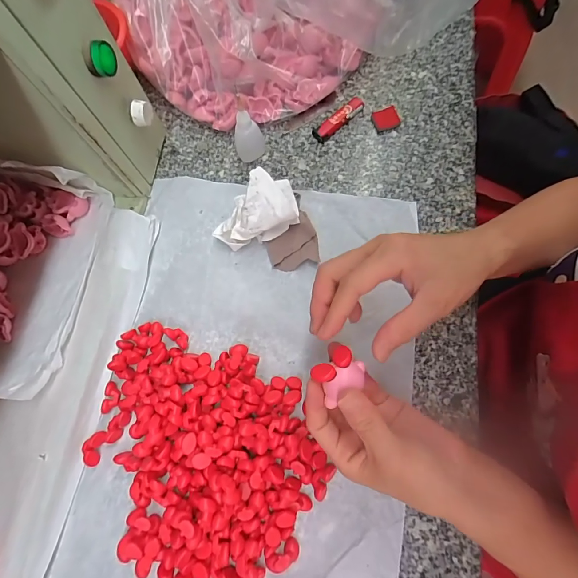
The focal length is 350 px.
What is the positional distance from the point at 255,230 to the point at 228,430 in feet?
0.656

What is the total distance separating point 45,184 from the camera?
399mm

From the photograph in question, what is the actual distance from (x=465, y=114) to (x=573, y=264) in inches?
9.64

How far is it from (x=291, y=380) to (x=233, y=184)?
9.61 inches

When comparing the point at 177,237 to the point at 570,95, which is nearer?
the point at 177,237

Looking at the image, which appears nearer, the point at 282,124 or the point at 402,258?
the point at 402,258

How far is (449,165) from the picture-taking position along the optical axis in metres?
0.412

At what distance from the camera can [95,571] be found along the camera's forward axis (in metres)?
0.312

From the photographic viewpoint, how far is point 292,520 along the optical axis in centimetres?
29.4

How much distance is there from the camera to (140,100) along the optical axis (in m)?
0.369

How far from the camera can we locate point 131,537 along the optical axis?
0.306 metres

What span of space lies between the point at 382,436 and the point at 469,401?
0.156m

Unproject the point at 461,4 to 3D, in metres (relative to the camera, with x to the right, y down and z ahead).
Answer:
(0.211, -0.349, 0.426)

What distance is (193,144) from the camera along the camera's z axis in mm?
458

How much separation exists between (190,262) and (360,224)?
20.1 centimetres

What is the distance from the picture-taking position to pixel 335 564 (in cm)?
29.3

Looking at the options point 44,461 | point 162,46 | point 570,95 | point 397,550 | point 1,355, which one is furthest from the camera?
point 570,95

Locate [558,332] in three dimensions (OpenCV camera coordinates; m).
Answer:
(0.207, 0.033, 0.267)

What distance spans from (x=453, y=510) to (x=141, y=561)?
10.39 inches

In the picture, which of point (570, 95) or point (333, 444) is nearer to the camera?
point (333, 444)

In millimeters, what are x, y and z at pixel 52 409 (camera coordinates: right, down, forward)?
(-232, 118, 340)

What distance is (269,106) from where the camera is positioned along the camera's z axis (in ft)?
1.431

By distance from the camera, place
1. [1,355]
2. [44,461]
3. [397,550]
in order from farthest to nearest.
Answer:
[1,355]
[44,461]
[397,550]
